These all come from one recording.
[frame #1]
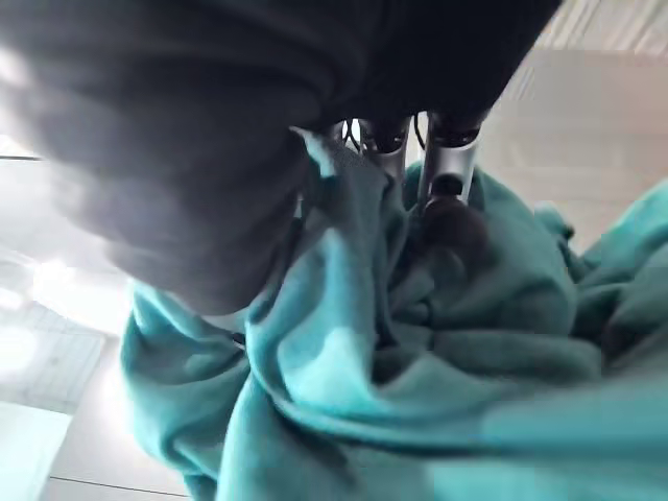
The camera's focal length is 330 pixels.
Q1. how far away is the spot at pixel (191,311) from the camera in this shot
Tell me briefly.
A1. Somewhere near 9 cm.

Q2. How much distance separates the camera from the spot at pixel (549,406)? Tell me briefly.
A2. It's 8 cm away.

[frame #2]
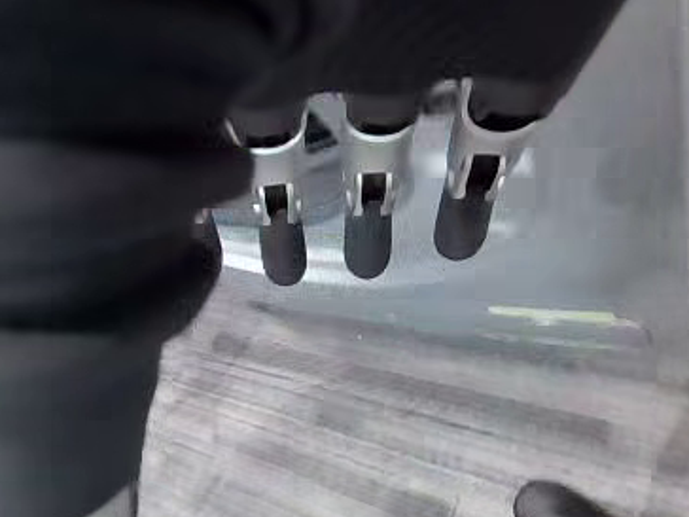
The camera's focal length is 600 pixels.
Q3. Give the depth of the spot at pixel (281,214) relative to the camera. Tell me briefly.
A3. Around 16 cm.

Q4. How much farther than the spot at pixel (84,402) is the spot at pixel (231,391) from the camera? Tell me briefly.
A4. About 67 cm further away.

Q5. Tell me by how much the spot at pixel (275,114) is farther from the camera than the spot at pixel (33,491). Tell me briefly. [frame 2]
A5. It's 8 cm farther away.

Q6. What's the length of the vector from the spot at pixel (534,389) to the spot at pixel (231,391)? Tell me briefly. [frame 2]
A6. The distance is about 35 cm.

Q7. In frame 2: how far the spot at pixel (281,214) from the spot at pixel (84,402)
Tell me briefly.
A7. 11 cm

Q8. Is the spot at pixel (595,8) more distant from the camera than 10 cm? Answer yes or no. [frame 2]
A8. No

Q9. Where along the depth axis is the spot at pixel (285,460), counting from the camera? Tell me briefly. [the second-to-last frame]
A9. It's about 8 cm away.

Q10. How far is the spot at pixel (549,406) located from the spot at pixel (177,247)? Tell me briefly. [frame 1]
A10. 10 cm or so.

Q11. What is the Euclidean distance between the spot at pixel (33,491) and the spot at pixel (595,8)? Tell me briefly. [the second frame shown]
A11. They're about 8 cm apart.

